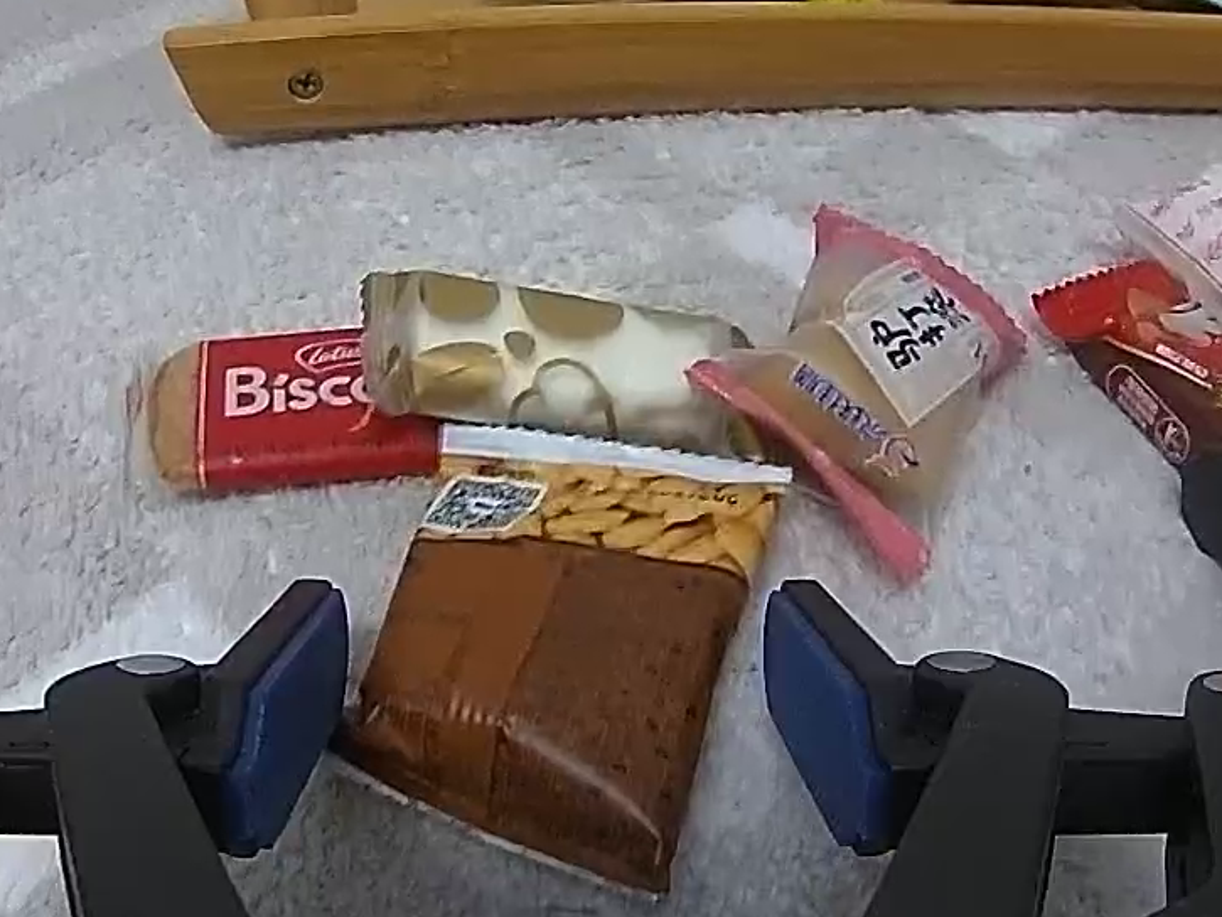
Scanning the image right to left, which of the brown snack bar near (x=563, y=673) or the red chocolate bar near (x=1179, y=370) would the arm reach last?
the brown snack bar
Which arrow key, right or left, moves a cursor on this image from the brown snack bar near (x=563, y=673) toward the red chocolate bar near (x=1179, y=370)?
right
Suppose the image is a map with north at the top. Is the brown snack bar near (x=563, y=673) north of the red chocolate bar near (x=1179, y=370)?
no
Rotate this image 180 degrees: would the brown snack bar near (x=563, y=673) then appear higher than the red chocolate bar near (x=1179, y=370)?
yes
